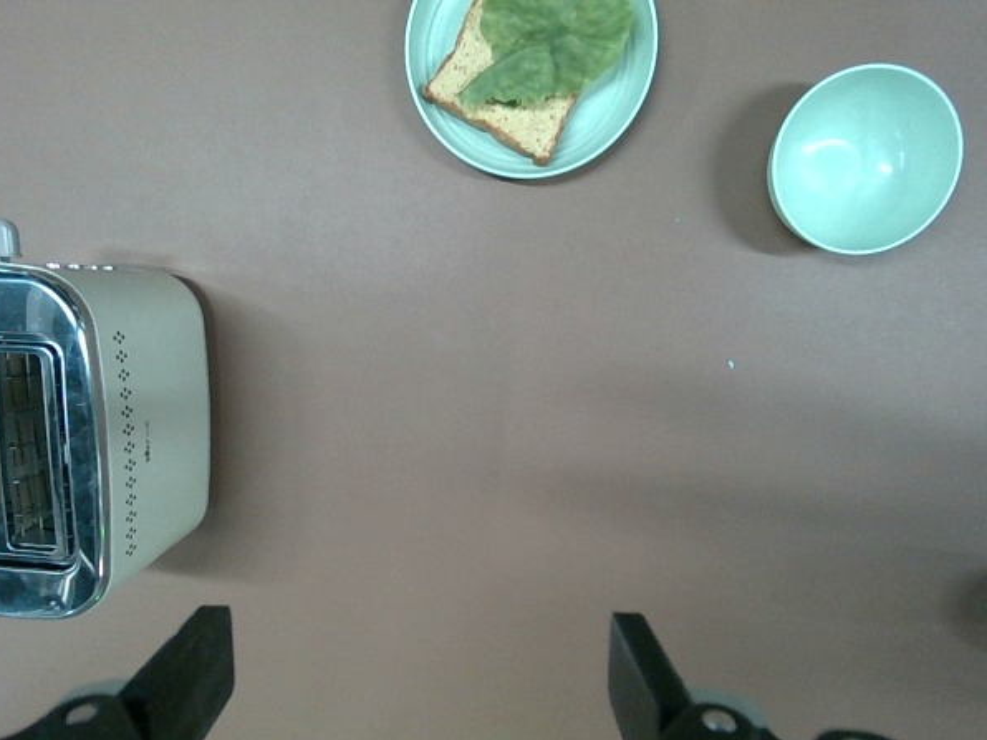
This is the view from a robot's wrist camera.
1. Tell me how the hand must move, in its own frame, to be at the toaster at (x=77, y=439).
25.1cm to the left, 1.5cm up, 27.0cm forward.
